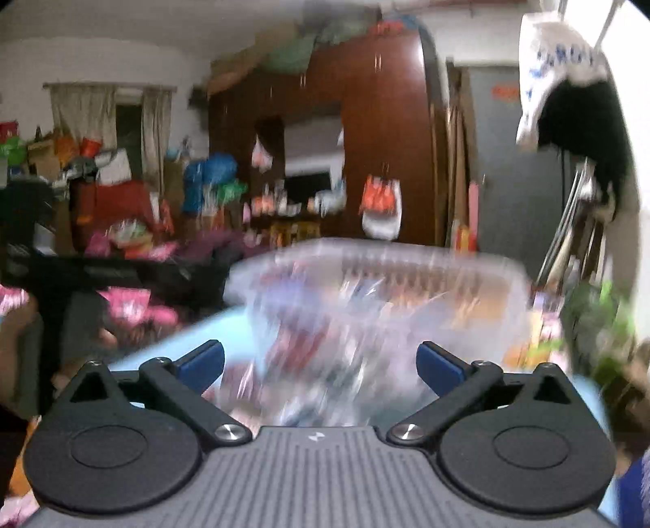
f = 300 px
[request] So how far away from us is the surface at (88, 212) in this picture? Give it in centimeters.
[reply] approximately 227 centimeters
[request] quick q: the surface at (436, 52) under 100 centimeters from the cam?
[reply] no
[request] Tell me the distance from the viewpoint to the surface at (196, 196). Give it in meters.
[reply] approximately 3.12 meters
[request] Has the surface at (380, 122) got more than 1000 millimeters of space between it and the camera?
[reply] yes
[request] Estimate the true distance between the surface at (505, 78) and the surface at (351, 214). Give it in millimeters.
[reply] approximately 1876 millimeters
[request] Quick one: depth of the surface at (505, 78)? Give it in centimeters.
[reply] approximately 179 centimeters
